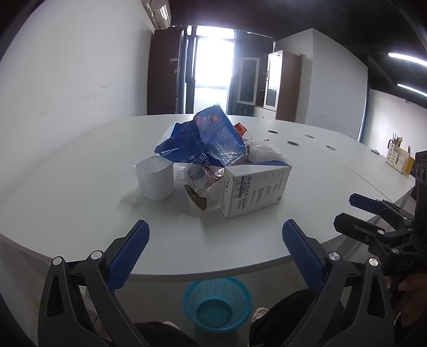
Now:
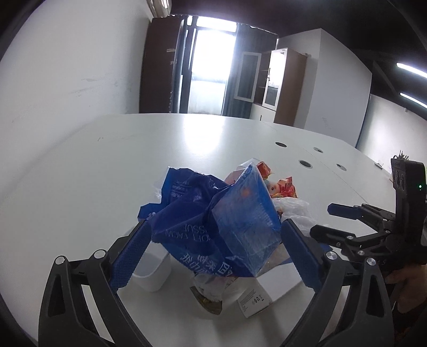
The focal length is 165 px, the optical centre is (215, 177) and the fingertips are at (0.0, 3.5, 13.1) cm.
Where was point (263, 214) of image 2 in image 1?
[229, 134]
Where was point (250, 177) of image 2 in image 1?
[215, 107]
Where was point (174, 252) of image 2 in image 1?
[175, 158]
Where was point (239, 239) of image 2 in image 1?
[212, 143]
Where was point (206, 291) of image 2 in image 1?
[195, 186]
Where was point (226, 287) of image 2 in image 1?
[208, 185]
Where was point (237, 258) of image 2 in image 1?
[212, 153]
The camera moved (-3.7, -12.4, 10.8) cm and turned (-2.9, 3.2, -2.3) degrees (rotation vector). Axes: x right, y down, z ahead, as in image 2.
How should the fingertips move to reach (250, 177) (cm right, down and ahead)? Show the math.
Same point in image 1: (215, 107)
Lens distortion: too large to triangulate
Depth by eye ≈ 14.4 cm
Right of the camera = (x − centre x) × depth / focal length = (250 − 215) × 14.4 / 165 = 3.1 cm
Down from the camera = (y − centre y) × depth / focal length = (177 − 177) × 14.4 / 165 = 0.0 cm
Offset = (right, down, depth) − fingertips = (3.1, 0.0, 14.4) − (0.0, 3.5, 13.1) = (3.1, -3.5, 1.3) cm
Is that point where the fingertips would close? no
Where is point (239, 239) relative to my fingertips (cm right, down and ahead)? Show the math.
Same point in image 1: (212, 143)
Lens distortion: small
Corrected for the turn = (212, 143) rotated by (2.9, -3.2, 2.3) degrees = (204, 134)
Disparity in y = 134 − 239 = -105 px
Pixels from centre = 134 − 177 = -43 px
Depth = (focal length × move down − pixels from centre × move ahead) / disparity = (165 × (-12.4) − (-43) × 10.8) / (-105) = (-2046 − (-464.4)) / (-105) = -1581.6 / (-105) = 15.1 cm
Right of the camera ≈ 2.4 cm
Down from the camera ≈ 6.1 cm
Offset = (right, down, depth) − fingertips = (2.4, 6.1, 15.1) − (0.0, 3.5, 13.1) = (2.4, 2.6, 2.0) cm
Is that point where the fingertips would close? no
